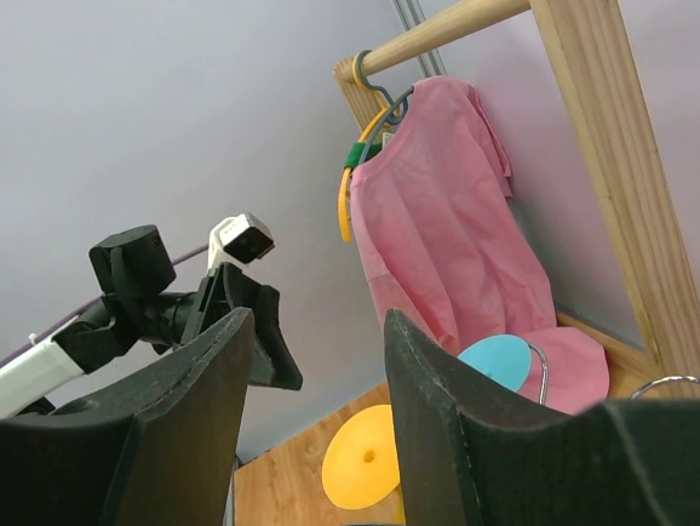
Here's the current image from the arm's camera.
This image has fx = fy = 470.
Query: Range to the spot at (x=325, y=396) in millimetres? Roughly is fine.
Result: 1034 millimeters
Query: The spot at (x=669, y=263) closer than 200 millimeters to the lens? Return a boolean.
Result: false
Query: In terms of distance from the camera, does the spot at (x=520, y=326) exceed the spot at (x=515, y=365)? Return a boolean.
Result: true
